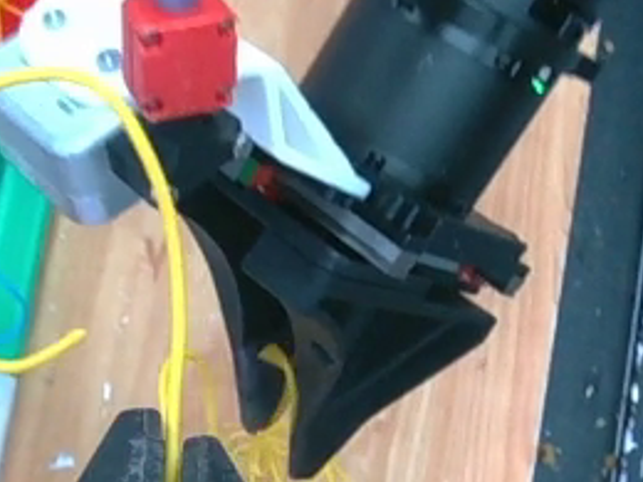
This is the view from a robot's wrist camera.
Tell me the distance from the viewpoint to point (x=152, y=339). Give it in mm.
around 541 mm
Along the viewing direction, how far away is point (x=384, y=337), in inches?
around 11.9 in
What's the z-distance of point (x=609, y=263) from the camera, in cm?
around 54.7 cm
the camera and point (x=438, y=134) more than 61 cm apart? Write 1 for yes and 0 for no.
0
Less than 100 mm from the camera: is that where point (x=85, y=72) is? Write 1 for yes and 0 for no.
0
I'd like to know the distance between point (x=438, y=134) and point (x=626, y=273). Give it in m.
around 0.300 m
